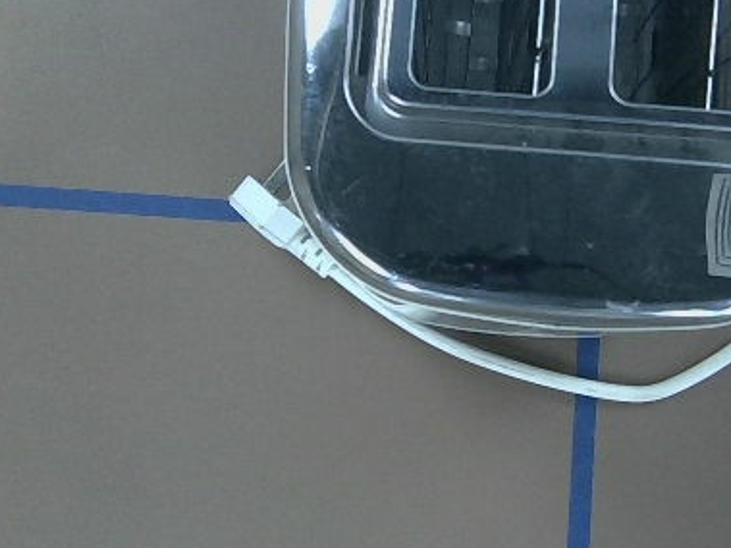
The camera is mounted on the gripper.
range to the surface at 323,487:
42.1 cm
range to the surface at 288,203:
42.7 cm
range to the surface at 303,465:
42.3 cm
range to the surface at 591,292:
23.4 cm
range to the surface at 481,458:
41.3 cm
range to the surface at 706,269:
23.1 cm
